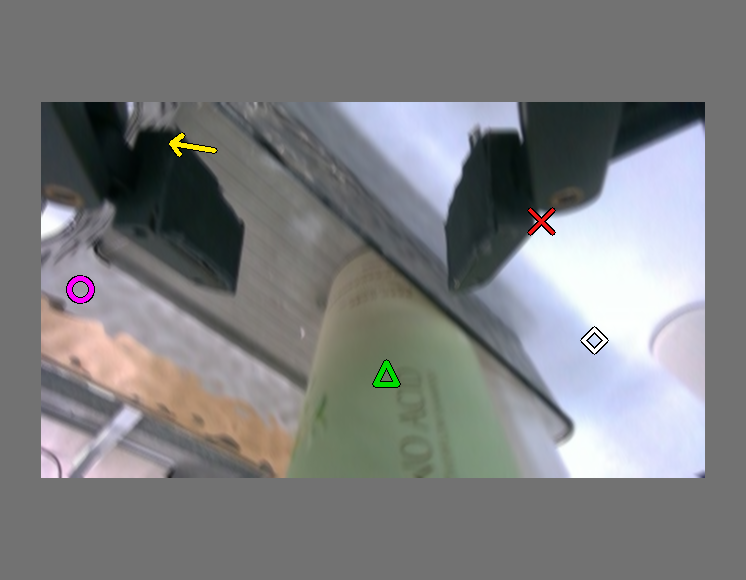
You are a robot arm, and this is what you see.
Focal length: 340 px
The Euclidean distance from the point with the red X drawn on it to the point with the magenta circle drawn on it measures 0.27 m.
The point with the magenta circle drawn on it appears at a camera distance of 0.19 m.
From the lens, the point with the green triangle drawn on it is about 0.11 m away.
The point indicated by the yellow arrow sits 0.07 m from the camera.
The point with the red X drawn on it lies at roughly 0.20 m from the camera.
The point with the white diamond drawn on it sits 0.25 m from the camera.
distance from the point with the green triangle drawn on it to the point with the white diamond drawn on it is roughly 0.21 m
